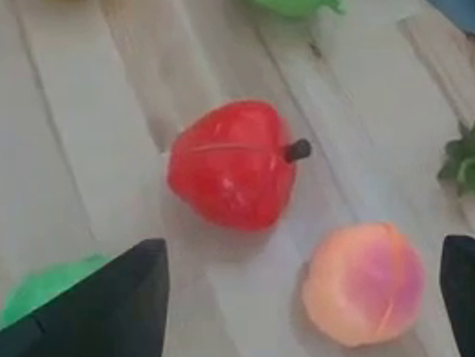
Prompt: Suppose the image were accidentally flipped top-to-bottom. On which side of centre would the peach-coloured toy fruit seen at (367, 274) then be, right or left?
Response: Right.

Prompt: Suppose a robot must pull the peach-coloured toy fruit seen at (367, 274), not push it, so it lines up with the image centre. Which side of the peach-coloured toy fruit seen at (367, 274) should the gripper hold, right or left?
Response: Left.

